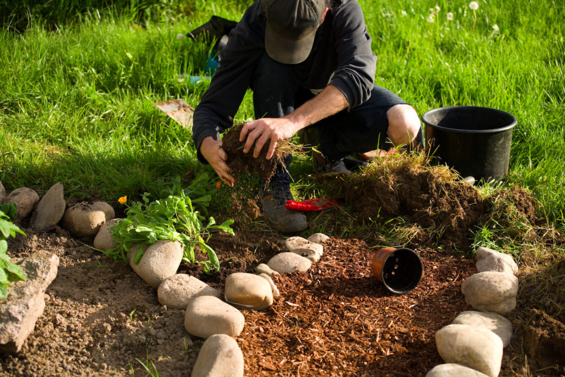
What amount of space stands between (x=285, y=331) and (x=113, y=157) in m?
1.98

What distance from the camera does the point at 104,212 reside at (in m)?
2.96

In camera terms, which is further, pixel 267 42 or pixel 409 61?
pixel 409 61

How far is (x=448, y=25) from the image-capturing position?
5.46 m

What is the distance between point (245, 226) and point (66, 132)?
1.81 meters

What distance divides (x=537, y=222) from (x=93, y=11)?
4655 mm

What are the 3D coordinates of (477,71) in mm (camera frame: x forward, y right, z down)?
(4527, 1746, -1045)

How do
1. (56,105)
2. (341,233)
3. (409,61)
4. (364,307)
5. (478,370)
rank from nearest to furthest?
(478,370) < (364,307) < (341,233) < (56,105) < (409,61)

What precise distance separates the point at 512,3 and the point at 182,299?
5.18 meters

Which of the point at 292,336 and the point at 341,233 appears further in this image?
the point at 341,233

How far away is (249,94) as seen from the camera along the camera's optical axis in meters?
4.59

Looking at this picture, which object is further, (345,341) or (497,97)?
(497,97)

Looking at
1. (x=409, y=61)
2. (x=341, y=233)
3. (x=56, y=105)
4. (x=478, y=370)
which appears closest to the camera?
(x=478, y=370)

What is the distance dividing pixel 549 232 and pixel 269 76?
1887 mm

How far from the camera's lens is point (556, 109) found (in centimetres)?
406

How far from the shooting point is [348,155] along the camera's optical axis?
3.79m

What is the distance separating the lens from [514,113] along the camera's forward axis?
3.98 m

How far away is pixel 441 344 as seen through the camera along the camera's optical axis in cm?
209

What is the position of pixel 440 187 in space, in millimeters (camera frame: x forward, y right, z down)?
(3057, 952, -8)

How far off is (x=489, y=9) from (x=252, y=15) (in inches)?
142

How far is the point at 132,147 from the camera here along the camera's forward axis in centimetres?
379

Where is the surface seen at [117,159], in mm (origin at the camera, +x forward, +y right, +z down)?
(3615, -1181, -211)

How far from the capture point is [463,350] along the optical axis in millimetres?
2018
